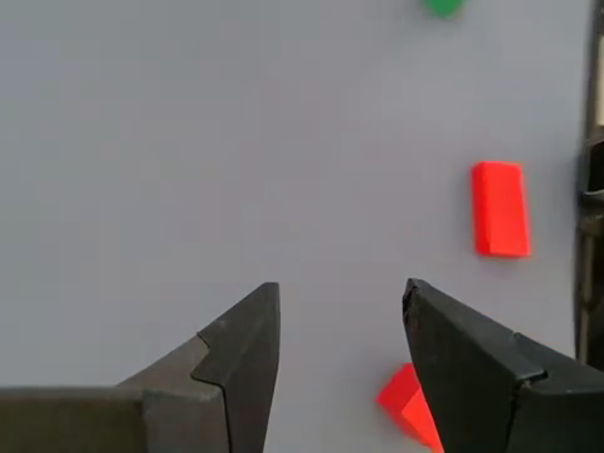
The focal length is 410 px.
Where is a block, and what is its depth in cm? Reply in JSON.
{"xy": [497, 176], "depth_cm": 25.7}
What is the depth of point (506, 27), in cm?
31.5
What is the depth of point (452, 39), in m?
0.29
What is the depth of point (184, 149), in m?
0.22
